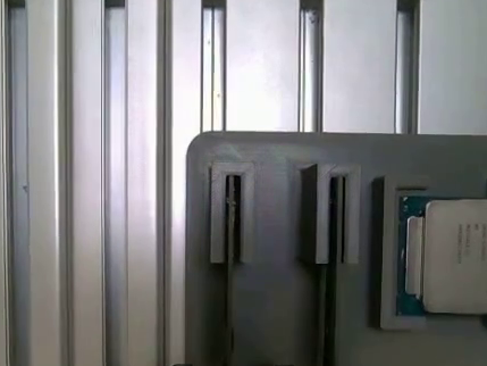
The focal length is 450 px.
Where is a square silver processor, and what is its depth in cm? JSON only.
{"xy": [475, 244], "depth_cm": 16.3}
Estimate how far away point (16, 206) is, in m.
0.186
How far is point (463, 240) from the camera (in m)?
0.163
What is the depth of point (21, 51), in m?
0.185
